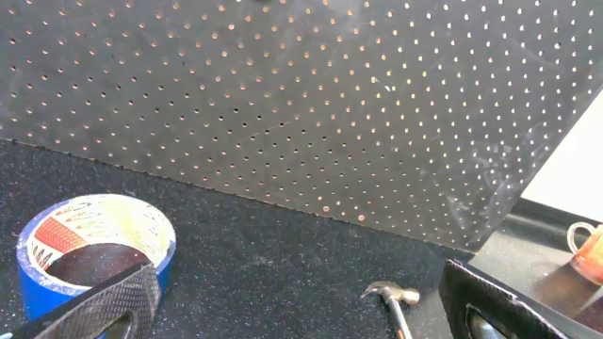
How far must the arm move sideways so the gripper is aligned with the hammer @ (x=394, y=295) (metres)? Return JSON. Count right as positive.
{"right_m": 0.092}
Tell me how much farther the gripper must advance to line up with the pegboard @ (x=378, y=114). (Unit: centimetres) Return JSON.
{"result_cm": 26.0}
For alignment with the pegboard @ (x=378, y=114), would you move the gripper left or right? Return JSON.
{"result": "right"}
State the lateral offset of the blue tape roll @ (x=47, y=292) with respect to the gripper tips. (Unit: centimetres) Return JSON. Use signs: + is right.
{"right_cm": -14.1}
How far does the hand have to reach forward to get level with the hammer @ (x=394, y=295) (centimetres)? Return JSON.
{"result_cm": 14.2}
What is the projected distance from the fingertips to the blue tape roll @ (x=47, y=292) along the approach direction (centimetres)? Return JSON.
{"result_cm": 4.2}
